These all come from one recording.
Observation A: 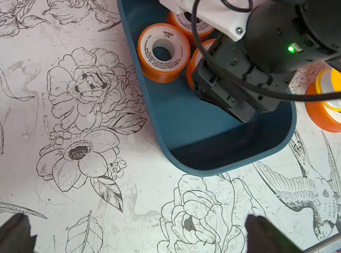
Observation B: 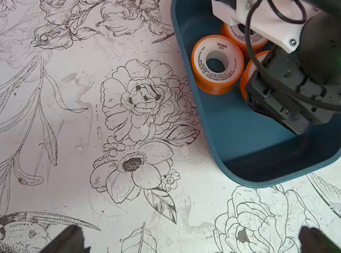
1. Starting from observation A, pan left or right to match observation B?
left
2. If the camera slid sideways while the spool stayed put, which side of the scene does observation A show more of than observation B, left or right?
right
